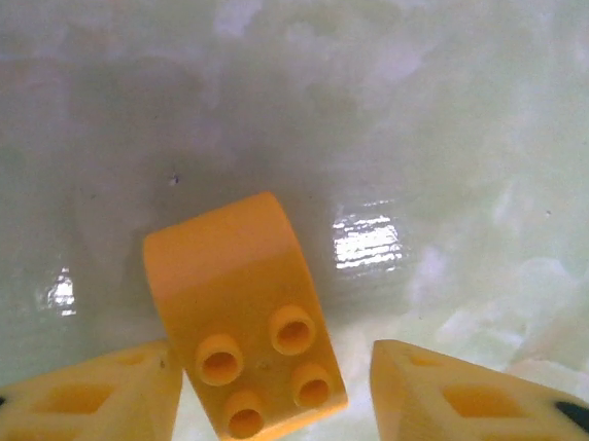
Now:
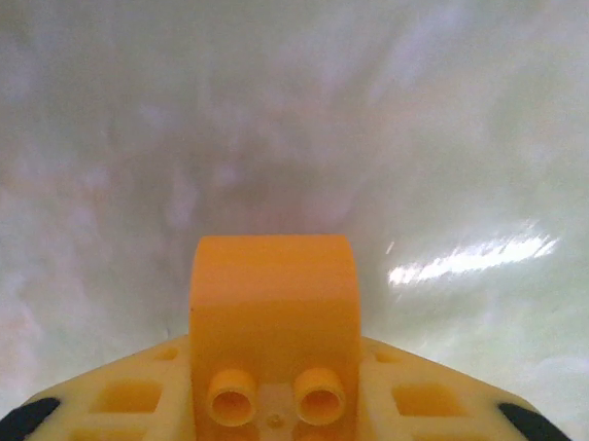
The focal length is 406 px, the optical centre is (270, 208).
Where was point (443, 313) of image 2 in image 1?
[467, 202]
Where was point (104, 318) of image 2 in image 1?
[89, 148]
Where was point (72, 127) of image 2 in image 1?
out of view
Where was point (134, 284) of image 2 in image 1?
[146, 106]
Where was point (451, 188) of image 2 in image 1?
[509, 72]
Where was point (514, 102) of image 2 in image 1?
out of view
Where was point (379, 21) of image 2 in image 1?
out of view
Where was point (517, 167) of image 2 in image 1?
[564, 65]
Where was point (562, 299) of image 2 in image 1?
[557, 204]
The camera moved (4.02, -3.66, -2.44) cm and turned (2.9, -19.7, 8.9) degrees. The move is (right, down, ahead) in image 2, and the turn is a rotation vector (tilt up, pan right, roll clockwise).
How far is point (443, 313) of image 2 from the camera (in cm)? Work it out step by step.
In image 1: (467, 202)
Lens distortion: small
With the camera's turn undone = (467, 202) rotated by (-2.9, 19.7, -8.9) degrees = (680, 172)
Parallax in x = 680 - 443 = 237 px
Pixels from centre = 680 - 270 = 410 px
Depth = (focal length × move right - pixels from centre × move ahead) / parallax = (406 × 4.02 - 410 × (-2.44)) / 237 = (1632.12 - (-1000.4)) / 237 = 2632.52 / 237 = 11.1 cm
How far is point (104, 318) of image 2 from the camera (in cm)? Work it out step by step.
In image 1: (89, 148)
Lens distortion: small
With the camera's turn undone = (89, 148) rotated by (-2.9, 19.7, -8.9) degrees = (235, 189)
Parallax in x = 235 - 104 = 131 px
Pixels from centre = 235 - 270 = -35 px
Depth = (focal length × move right - pixels from centre × move ahead) / parallax = (406 × 4.02 - (-35) × (-2.44)) / 131 = (1632.12 - 85.4) / 131 = 1546.72 / 131 = 11.8 cm
